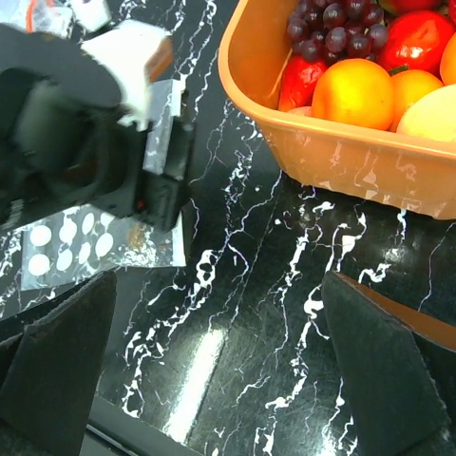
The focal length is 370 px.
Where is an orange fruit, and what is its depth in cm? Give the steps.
Location: (354, 90)
Edge pixels: (317, 84), (394, 98)
Size in pixels = √((394 - 317)² + (98 - 84)²) = 78 px
Actual size ≈ 6.3 cm
Distance = focal length · actual size / size in pixels = 370 · 6.3 / 78 = 29.9 cm
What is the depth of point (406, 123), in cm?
27.7
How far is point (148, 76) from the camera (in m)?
0.275
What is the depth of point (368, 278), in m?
0.375
